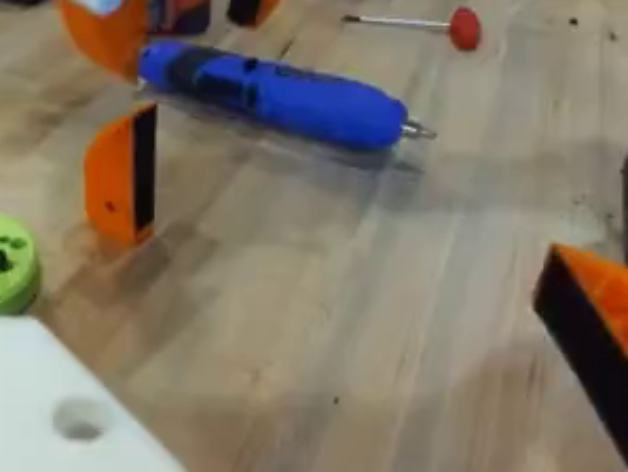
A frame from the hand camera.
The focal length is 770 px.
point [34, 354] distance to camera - 0.138 metres
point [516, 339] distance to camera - 0.431 metres
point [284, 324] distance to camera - 0.410 metres
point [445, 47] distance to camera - 0.735 metres
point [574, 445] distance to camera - 0.379 metres
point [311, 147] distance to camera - 0.561 metres
